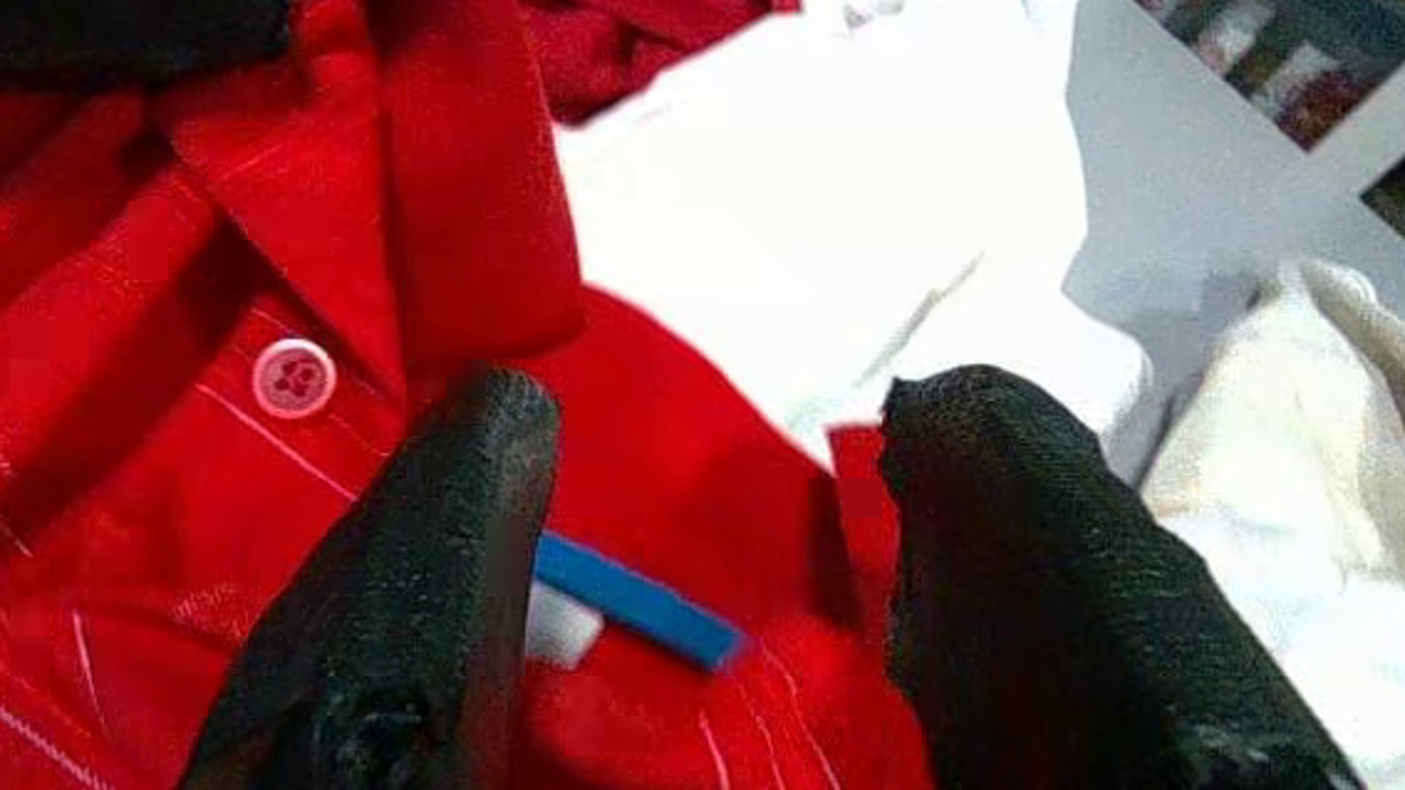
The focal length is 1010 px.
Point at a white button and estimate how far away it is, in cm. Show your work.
Position in the image: (293, 375)
Edge pixels: (253, 378), (335, 378)
Size in the image = 335 - 253 = 82 px
Physical size ≈ 1.1 cm
Distance from the camera = focal length · physical size / size in the image = 1010 · 1.1 / 82 = 13.5 cm
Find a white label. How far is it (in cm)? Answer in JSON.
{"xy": [563, 627], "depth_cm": 13.5}
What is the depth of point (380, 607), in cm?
6.5
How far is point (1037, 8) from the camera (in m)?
0.43
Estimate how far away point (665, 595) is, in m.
0.14
